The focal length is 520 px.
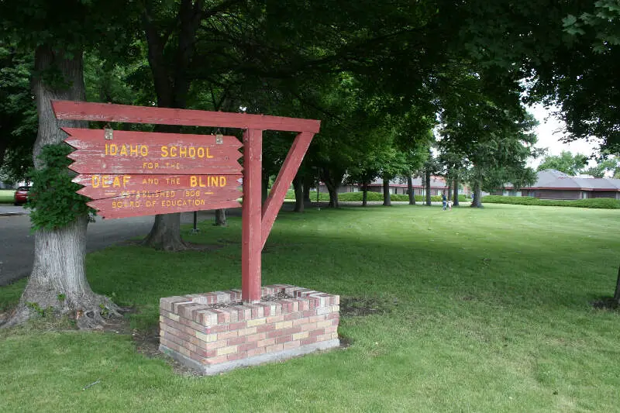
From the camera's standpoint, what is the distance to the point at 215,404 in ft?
13.6

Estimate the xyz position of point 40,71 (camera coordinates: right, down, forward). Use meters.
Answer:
(-3.33, -1.67, 6.42)

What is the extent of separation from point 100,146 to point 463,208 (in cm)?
4928

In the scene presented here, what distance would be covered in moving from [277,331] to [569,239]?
17.2 m

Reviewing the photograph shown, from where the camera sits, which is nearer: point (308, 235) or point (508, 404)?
point (508, 404)

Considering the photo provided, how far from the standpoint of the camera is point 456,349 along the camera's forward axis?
18.9ft

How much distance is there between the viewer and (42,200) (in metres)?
5.90

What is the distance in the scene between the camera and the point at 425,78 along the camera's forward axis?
11.7 m

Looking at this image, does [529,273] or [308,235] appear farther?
[308,235]

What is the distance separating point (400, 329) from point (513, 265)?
6.92m

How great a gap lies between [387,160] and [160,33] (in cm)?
2547

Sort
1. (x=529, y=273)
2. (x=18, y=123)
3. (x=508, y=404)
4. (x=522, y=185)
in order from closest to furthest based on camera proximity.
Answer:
(x=508, y=404)
(x=529, y=273)
(x=18, y=123)
(x=522, y=185)

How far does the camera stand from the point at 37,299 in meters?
6.48

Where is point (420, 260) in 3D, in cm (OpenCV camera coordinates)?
(271, 133, 1276)

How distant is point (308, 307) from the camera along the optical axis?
5.55 metres

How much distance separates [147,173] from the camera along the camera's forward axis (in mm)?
4914

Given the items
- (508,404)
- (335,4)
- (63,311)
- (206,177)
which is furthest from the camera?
(335,4)

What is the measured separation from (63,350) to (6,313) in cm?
186

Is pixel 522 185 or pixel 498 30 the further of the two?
pixel 522 185

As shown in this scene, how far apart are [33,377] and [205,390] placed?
1.60 meters

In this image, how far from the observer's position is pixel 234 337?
16.4ft

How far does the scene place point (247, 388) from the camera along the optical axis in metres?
4.49

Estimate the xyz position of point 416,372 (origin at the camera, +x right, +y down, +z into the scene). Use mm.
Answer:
(1019, 1586, 4969)
